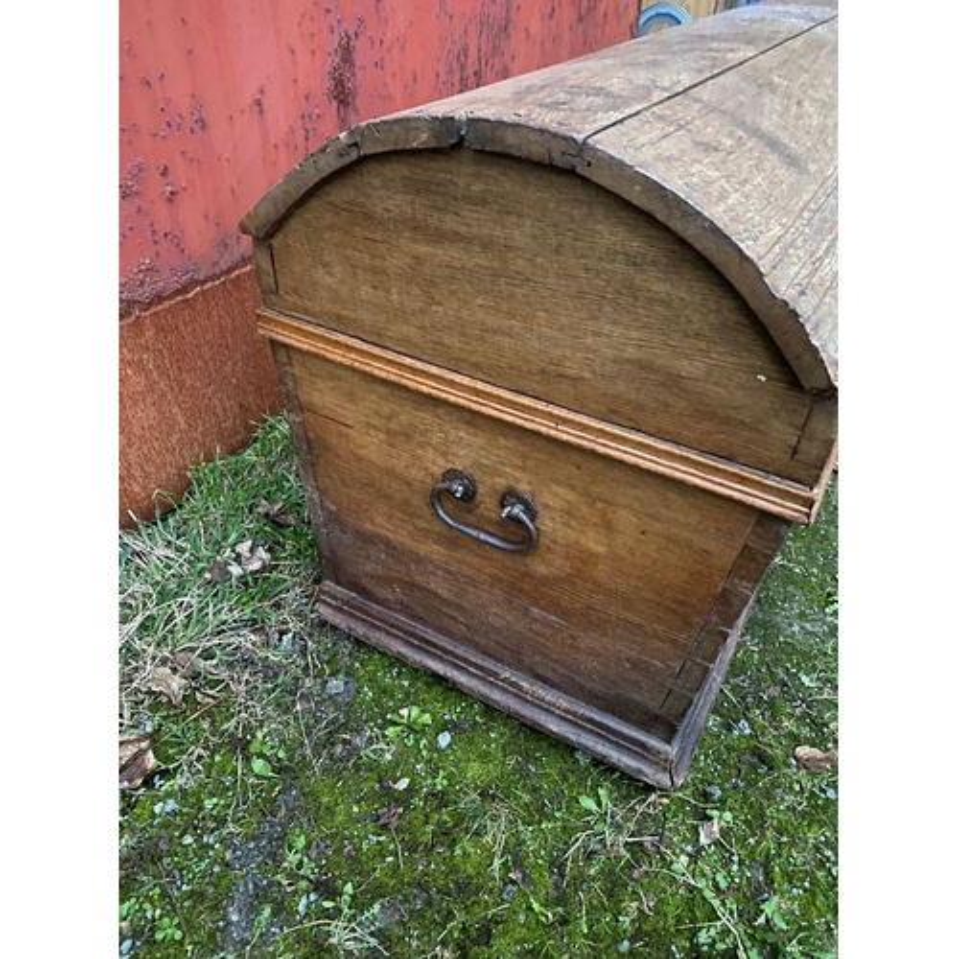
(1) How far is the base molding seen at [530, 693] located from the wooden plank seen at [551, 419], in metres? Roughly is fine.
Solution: 0.42 m
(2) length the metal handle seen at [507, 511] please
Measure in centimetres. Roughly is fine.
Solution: 12 cm
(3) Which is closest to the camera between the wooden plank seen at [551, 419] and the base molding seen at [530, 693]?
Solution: the wooden plank
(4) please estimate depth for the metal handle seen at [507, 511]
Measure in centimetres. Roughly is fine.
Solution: 103 cm
